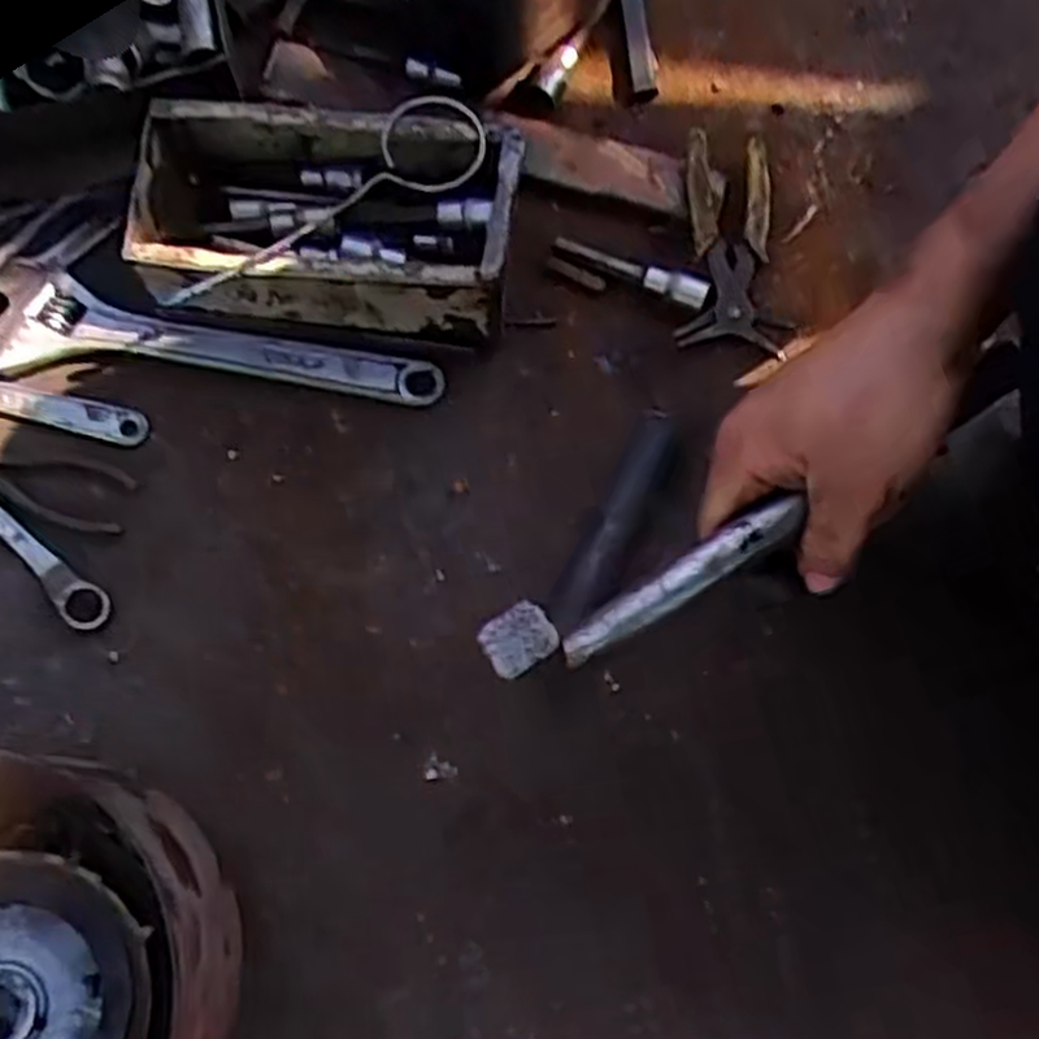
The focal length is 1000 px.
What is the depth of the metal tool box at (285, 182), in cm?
58.8
